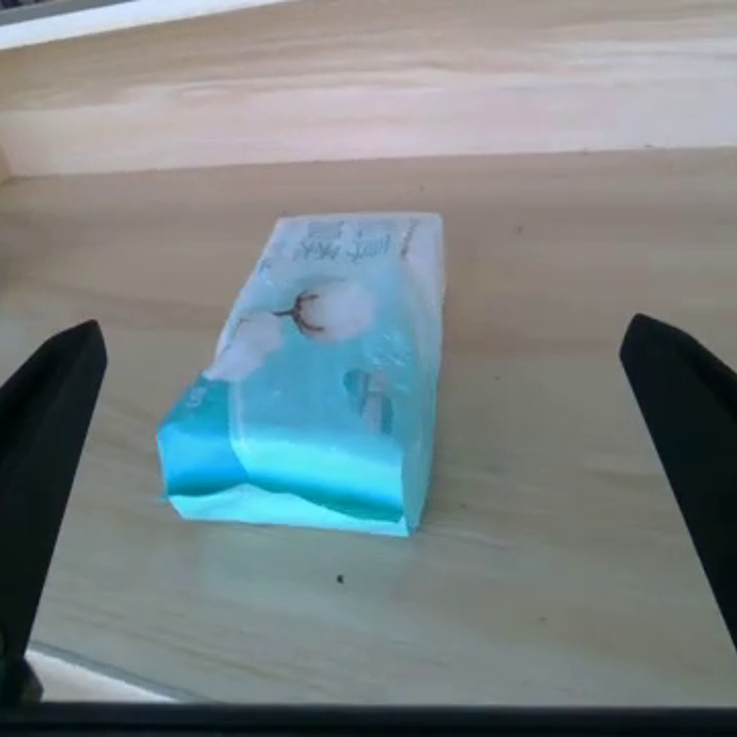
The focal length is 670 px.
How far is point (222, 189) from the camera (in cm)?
64.4
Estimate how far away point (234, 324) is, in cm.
32.9
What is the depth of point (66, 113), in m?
0.731
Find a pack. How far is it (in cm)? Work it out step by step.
Location: (320, 379)
Endpoints: (213, 360), (437, 376)
Size in pixels = √((437 − 213)² + (376 − 360)²) = 225 px
Real size ≈ 10.3 cm
Distance from the camera = focal length × real size / size in pixels = 670 × 10.3 / 225 = 30.7 cm
